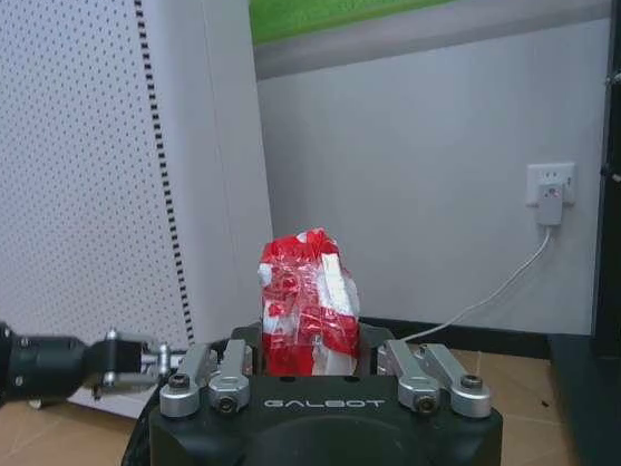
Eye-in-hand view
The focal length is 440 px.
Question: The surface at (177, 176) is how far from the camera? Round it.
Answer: 65 cm, roughly.

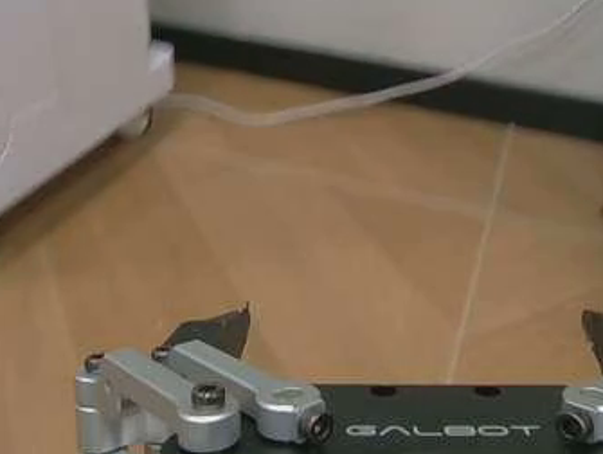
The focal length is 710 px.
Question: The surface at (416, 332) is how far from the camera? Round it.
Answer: 59 cm, roughly.

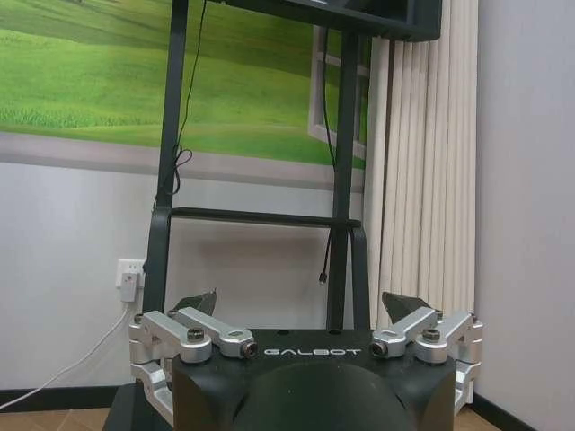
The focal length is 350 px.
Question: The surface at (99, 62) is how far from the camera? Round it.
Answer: 104 cm, roughly.

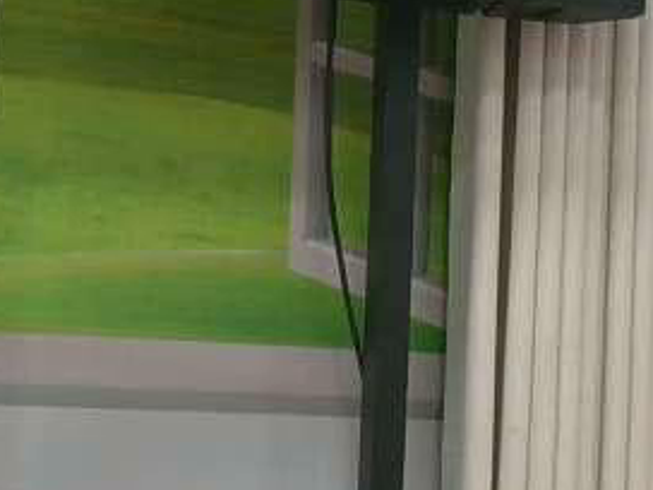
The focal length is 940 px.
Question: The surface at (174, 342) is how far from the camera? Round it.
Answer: 113 cm, roughly.

